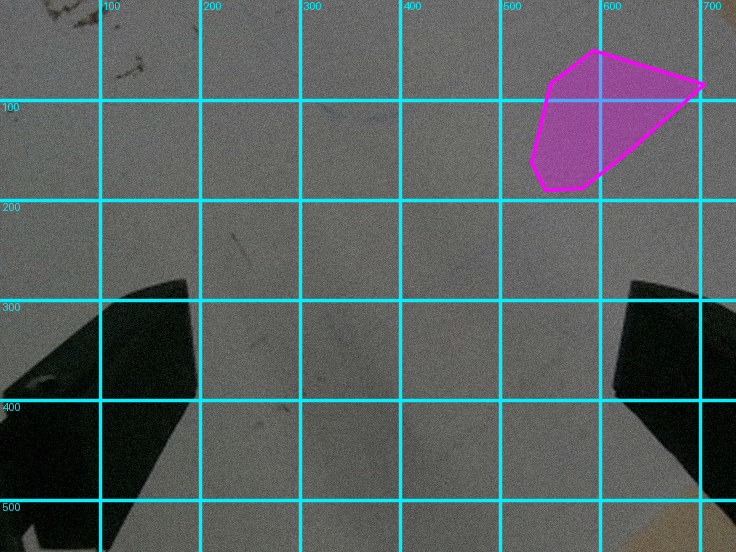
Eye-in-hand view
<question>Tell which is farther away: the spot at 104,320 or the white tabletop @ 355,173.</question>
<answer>white tabletop @ 355,173</answer>
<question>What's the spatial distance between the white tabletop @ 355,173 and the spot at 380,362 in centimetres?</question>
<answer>8.1</answer>
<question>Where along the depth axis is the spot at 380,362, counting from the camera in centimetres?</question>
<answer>19.9</answer>
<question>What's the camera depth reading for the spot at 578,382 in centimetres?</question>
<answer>20.4</answer>
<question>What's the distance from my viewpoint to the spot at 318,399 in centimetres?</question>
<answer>19.3</answer>
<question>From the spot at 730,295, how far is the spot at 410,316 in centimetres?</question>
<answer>14.1</answer>
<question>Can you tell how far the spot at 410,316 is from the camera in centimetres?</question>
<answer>20.4</answer>
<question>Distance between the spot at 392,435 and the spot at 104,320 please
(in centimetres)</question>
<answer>13.6</answer>
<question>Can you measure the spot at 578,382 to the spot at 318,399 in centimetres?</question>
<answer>10.5</answer>
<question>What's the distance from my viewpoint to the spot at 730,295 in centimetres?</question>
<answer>21.9</answer>
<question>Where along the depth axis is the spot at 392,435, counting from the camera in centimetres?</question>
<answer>19.2</answer>
